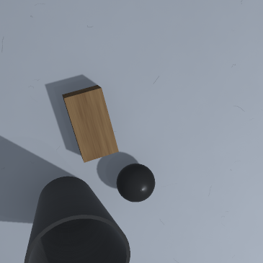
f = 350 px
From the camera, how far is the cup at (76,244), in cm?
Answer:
Maybe 34.4 centimeters.
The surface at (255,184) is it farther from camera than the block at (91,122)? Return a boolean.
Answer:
true
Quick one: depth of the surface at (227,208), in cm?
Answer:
I'd estimate 42.6 centimeters.
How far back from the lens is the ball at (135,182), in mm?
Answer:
Roughly 344 millimeters.
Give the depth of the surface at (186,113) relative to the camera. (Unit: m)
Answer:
Close to 0.381 meters.
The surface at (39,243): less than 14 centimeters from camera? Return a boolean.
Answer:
false
